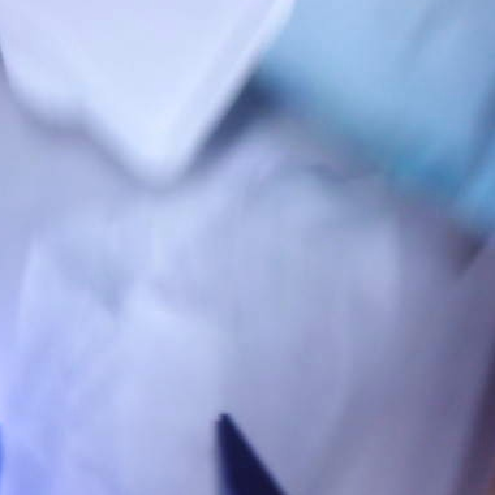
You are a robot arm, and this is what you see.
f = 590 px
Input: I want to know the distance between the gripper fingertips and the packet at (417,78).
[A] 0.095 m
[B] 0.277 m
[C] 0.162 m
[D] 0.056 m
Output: A
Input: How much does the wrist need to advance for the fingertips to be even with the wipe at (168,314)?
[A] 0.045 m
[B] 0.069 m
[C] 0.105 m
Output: B
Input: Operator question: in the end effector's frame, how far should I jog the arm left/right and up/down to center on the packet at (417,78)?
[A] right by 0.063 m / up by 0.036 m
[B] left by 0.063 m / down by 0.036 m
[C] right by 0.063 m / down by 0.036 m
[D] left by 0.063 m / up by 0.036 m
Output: A
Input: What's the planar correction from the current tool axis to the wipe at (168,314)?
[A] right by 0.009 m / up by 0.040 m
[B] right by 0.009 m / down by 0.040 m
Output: B
